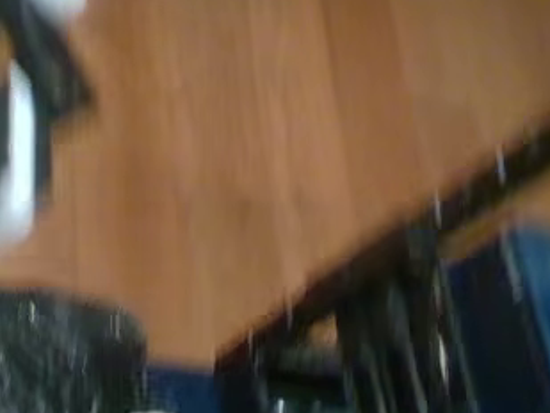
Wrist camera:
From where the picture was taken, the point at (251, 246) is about 1.54 m away.
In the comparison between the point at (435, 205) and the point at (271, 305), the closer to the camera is the point at (435, 205).
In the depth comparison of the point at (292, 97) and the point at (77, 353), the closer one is the point at (77, 353).
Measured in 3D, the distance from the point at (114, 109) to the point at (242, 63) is 0.27 m.
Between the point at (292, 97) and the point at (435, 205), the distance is 1.21 m.
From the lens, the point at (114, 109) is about 1.51 m away.
